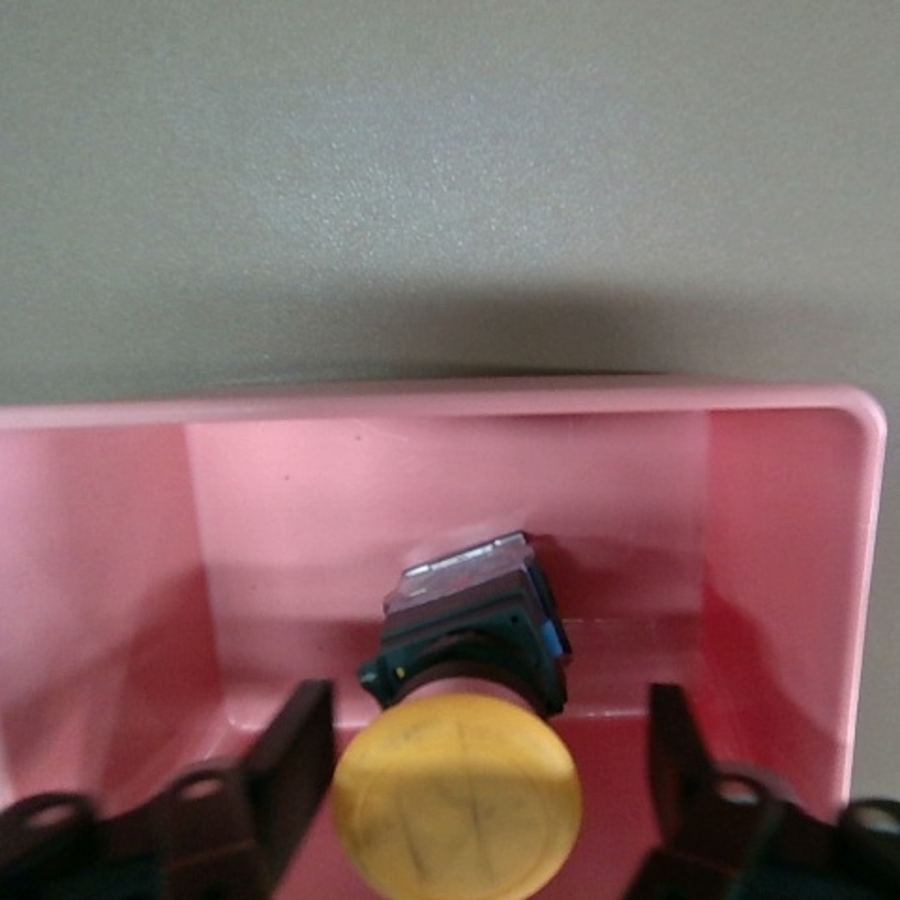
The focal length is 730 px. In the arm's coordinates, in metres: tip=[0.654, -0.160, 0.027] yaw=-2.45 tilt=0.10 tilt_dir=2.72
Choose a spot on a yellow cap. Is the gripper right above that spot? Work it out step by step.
Yellow cap: at (454, 792)
Spot straight below the gripper: (497, 659)
Offset right in the picture ≈ -0.005 m
Offset up in the picture ≈ 0.021 m, after correcting for the viewing angle (in raw pixels, the point is below the landing spot)
Picture right, in the arm's axes = (cos(yaw), sin(yaw)) = (cos(-2.45), sin(-2.45)) = (-0.770, -0.638)
Picture up, in the arm's axes = (-sin(yaw), cos(yaw)) = (0.638, -0.770)
Move = offset right * picture right + offset up * picture up = -0.005 * (-0.770, -0.638) + 0.021 * (0.638, -0.770) = (0.017, -0.013) m
New position = tip + move = (0.654, -0.160) + (0.017, -0.013) = (0.671, -0.173) m
Length of the move = sqrt(0.017^2 + (-0.013)^2) = 0.021 m
Lined up (within 0.02 m)? 0.021 >= 0.02, so no
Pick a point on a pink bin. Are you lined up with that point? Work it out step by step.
Pink bin: at (154, 563)
Spot straight below the gripper: (497, 659)
Offset right in the picture ≈ -0.073 m
Offset up in the picture ≈ 0.037 m
Picture right, in the arm's axes = (cos(yaw), sin(yaw)) = (cos(-2.45), sin(-2.45)) = (-0.770, -0.638)
Picture up, in the arm's axes = (-sin(yaw), cos(yaw)) = (0.638, -0.770)
Move = offset right * picture right + offset up * picture up = -0.073 * (-0.770, -0.638) + 0.037 * (0.638, -0.770) = (0.080, 0.018) m
New position = tip + move = (0.654, -0.160) + (0.080, 0.018) = (0.734, -0.142) m
Length of the move = sqrt(0.080^2 + 0.018^2) = 0.082 m
Lined up (within 0.02 m)? 0.082 >= 0.02, so no
